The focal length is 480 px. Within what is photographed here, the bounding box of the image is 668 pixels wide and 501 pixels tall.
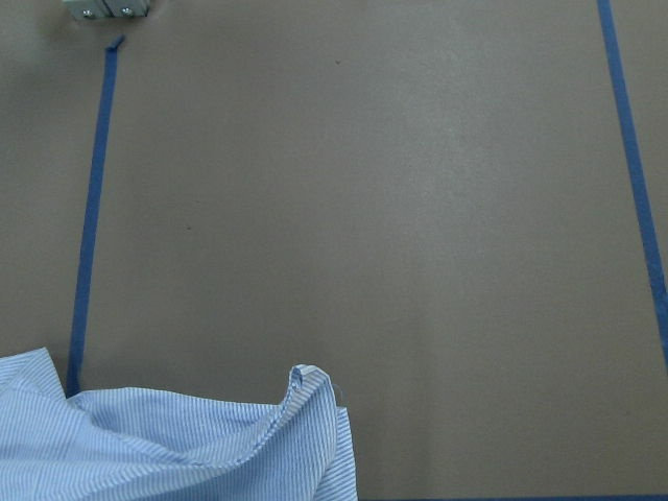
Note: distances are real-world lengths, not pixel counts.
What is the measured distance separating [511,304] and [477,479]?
4.46 inches

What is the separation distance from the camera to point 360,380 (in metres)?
0.316

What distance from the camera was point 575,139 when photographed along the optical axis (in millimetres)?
357

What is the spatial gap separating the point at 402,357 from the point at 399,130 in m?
0.168

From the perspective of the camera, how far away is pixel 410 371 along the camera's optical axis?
1.040 feet

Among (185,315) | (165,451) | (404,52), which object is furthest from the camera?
(404,52)

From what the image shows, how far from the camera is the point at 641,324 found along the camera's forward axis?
0.319 meters

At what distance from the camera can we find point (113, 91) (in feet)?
1.269

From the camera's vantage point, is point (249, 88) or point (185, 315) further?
point (249, 88)

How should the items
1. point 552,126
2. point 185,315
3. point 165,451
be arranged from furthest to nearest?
point 552,126, point 185,315, point 165,451

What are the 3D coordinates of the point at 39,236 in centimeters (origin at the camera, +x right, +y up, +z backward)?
(-21.9, 0.9, -35.6)

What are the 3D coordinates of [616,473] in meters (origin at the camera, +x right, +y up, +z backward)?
(0.172, -0.138, -0.295)

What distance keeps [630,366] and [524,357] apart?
0.068 m

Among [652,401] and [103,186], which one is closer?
[652,401]

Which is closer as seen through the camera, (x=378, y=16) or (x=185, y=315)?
(x=185, y=315)

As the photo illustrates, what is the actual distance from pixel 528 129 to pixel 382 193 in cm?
12.1

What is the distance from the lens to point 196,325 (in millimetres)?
332

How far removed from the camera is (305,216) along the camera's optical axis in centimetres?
35.0

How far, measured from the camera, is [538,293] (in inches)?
12.88

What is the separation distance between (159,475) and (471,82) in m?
0.348

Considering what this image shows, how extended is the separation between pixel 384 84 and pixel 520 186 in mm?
130

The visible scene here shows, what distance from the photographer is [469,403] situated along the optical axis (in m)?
0.310

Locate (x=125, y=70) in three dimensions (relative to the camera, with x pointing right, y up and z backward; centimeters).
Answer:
(-17.0, 14.5, -39.2)
